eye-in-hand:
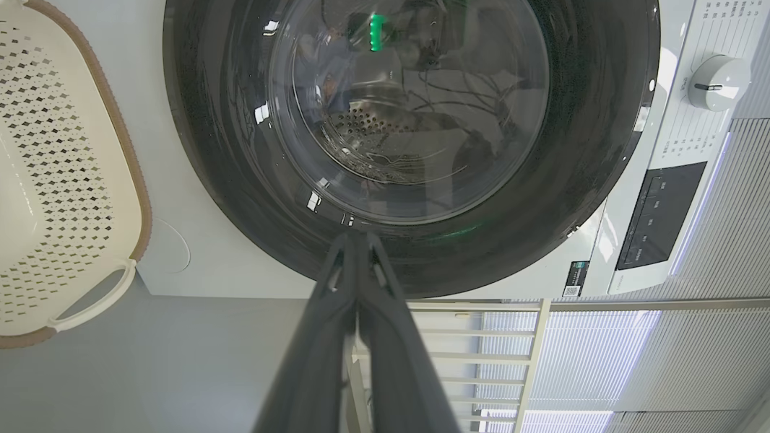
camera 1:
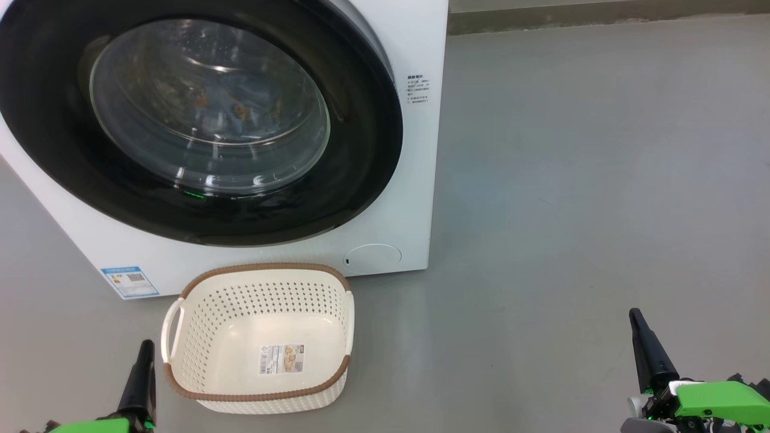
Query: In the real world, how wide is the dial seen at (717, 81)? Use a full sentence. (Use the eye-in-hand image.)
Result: Width-wise, the dial seen at (717, 81) comes in at 4.7 cm.
